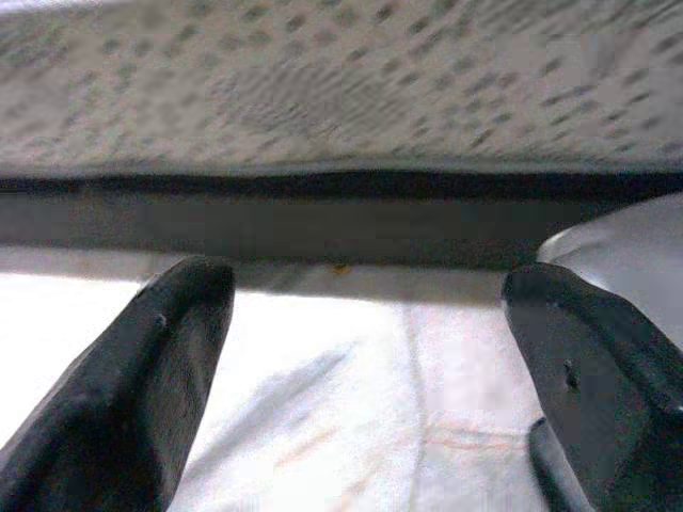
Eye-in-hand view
[INFO] nearest to cam (point [307, 440]|point [618, 435]): Point [618, 435].
[INFO] nearest to cam (point [410, 492]|point [206, 46]): Point [206, 46].
[INFO] nearest to cam (point [186, 349]|point [327, 465]): Point [186, 349].
